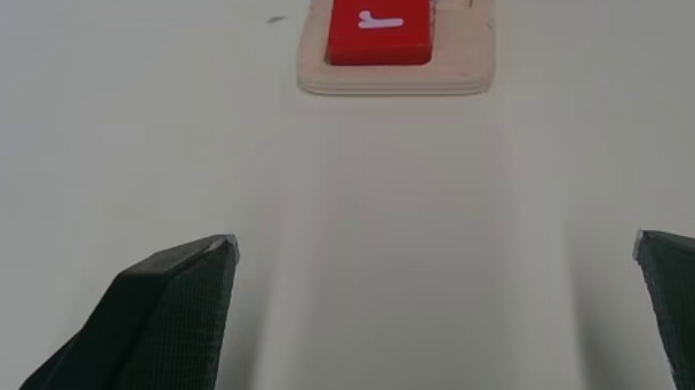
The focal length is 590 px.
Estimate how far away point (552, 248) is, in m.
0.145
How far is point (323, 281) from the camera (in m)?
0.147
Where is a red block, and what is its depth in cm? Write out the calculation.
Position in the image: (380, 27)
Endpoints: (331, 23), (431, 23)
Size in the image = 431 - 331 = 100 px
Physical size ≈ 3.0 cm
Depth = focal length × physical size / size in the image = 590 × 3.0 / 100 = 17.7 cm
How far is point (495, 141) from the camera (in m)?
0.166
